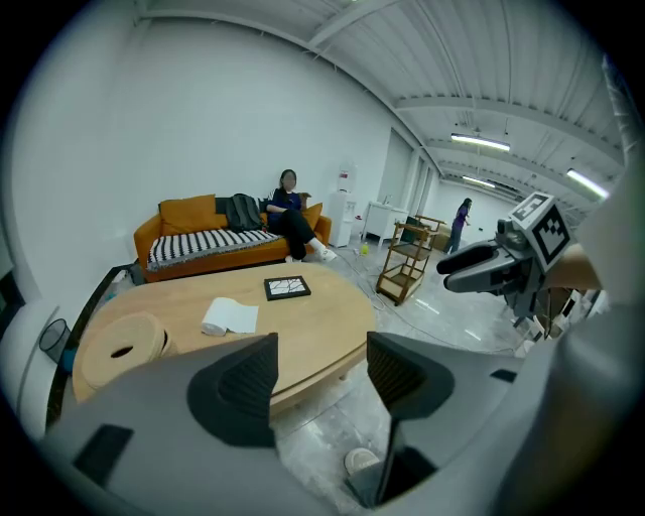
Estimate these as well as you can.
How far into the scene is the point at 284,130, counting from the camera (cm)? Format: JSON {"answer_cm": 143.2}
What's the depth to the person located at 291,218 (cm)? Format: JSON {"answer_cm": 117.9}
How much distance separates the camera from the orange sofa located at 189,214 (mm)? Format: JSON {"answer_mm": 1059}
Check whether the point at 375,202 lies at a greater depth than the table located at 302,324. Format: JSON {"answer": true}
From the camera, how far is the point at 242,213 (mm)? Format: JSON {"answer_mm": 1348}
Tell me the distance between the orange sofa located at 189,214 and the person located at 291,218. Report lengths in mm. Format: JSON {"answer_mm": 932}
